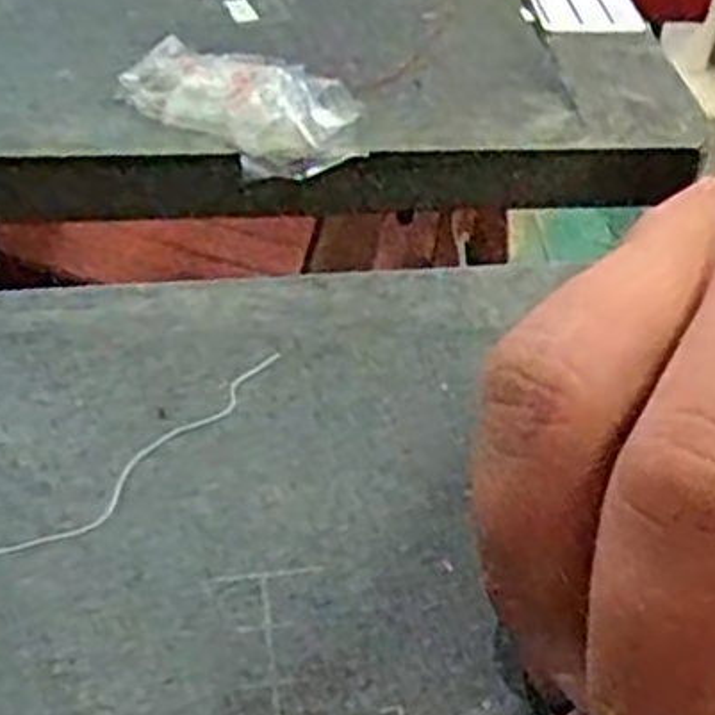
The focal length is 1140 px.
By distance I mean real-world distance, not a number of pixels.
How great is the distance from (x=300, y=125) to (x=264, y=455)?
0.10 meters

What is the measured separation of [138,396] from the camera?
21.5 centimetres

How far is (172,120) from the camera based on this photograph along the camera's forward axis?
28.0 centimetres

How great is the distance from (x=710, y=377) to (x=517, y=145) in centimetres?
16.2

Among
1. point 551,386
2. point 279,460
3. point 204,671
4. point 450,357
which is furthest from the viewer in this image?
point 450,357

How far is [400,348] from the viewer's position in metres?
0.23

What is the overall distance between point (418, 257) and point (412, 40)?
0.07m

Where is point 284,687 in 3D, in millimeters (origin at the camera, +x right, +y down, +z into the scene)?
(-11, 49, 170)

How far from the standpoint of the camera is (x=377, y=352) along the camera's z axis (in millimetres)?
225

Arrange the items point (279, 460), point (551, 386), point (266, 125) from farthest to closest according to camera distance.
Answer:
point (266, 125)
point (279, 460)
point (551, 386)

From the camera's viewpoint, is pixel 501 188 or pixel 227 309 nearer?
pixel 227 309

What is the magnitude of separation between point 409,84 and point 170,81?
0.196ft

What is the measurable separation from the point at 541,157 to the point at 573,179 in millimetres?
11

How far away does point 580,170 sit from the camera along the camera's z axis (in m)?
0.29

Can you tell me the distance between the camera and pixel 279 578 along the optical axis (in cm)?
18.5

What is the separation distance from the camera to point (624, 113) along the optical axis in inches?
11.58

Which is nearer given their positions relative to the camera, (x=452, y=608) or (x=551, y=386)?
(x=551, y=386)

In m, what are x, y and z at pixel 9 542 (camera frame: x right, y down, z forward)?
(-0.055, 0.030, 0.190)

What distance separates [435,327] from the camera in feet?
0.76

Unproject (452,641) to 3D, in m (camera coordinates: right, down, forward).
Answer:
(0.015, 0.044, 0.176)

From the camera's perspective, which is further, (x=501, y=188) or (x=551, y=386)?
(x=501, y=188)

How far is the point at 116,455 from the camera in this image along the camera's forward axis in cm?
20.4

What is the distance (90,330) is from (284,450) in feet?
0.16
